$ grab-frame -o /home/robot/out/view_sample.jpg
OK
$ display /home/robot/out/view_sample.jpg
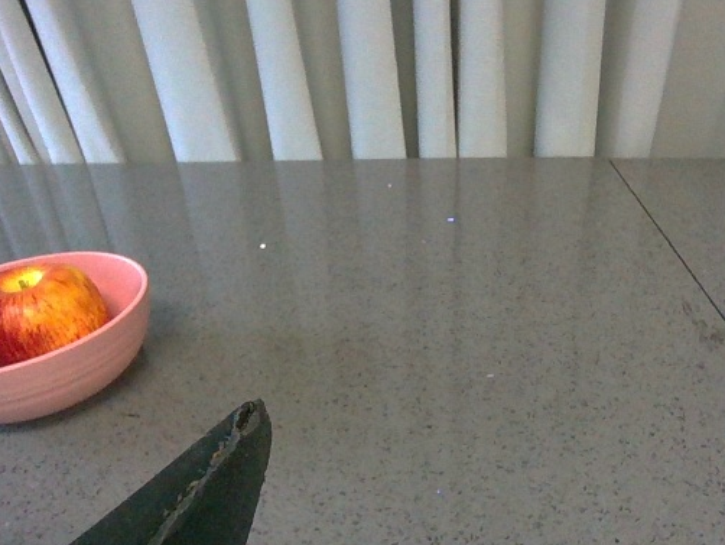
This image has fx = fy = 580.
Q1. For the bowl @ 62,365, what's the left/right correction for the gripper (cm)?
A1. Looks like 21 centimeters left.

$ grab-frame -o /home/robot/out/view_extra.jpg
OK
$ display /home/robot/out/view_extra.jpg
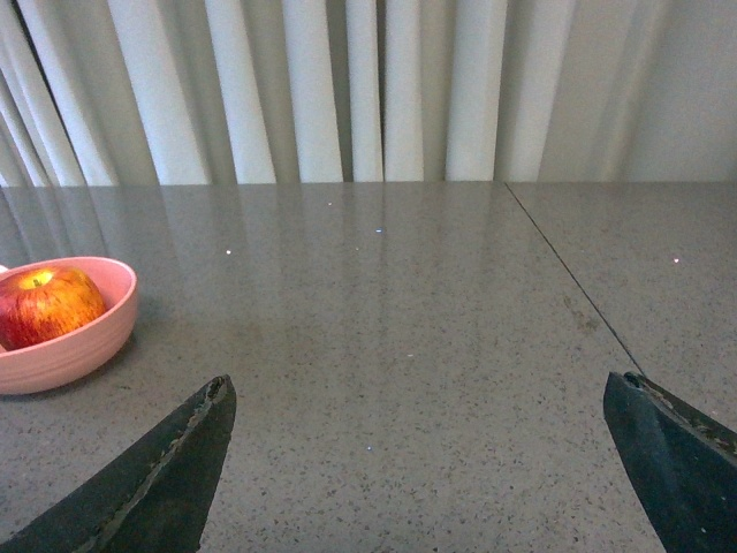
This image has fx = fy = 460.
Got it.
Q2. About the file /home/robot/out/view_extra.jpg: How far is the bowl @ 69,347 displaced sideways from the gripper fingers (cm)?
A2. That's 21 centimeters left.

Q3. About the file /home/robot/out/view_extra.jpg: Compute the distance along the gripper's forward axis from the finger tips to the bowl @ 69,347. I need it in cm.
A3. I'd say 16 centimeters.

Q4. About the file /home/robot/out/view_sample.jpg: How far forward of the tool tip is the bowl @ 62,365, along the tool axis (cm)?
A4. About 16 centimeters along the axis.

